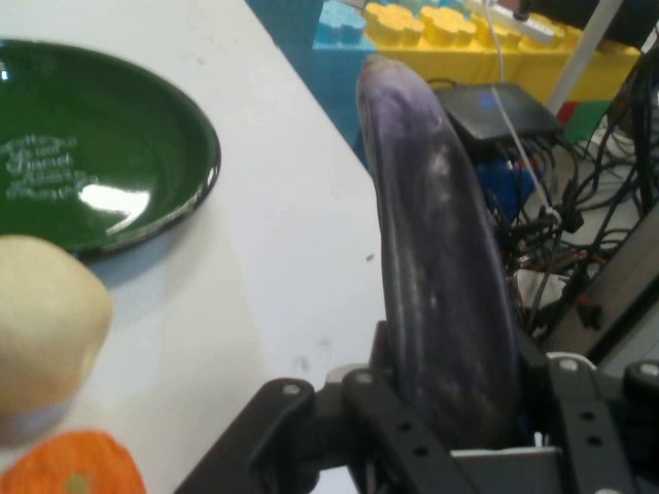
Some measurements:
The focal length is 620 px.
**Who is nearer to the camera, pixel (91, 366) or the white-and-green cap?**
not visible

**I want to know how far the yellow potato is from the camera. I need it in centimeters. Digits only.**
25.0

